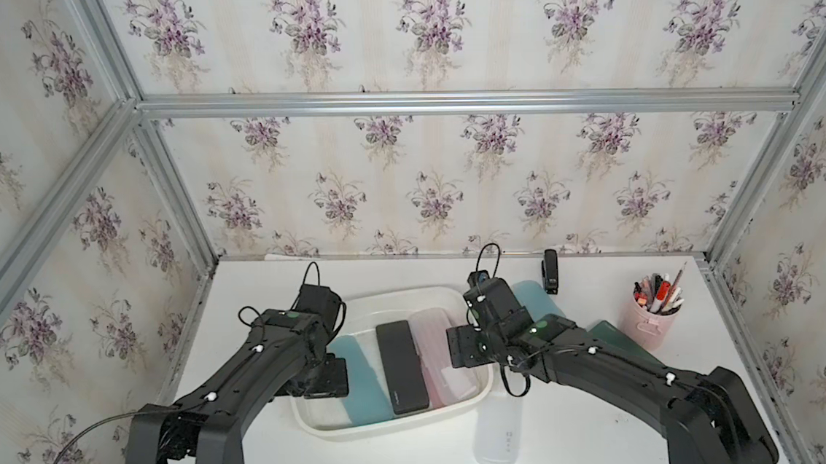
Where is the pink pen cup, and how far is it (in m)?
(656, 300), 1.011 m
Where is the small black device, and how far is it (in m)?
(550, 267), 1.184 m
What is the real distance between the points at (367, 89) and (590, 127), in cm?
43.6
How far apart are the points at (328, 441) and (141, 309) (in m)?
0.44
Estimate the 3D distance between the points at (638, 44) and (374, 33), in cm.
45.5
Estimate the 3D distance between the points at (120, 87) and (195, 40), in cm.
15.3
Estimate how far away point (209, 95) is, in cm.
96.3
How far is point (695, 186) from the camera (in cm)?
114.1
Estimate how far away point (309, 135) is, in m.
1.03
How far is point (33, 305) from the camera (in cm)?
74.9
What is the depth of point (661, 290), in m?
1.01
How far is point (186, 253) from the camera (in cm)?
119.0
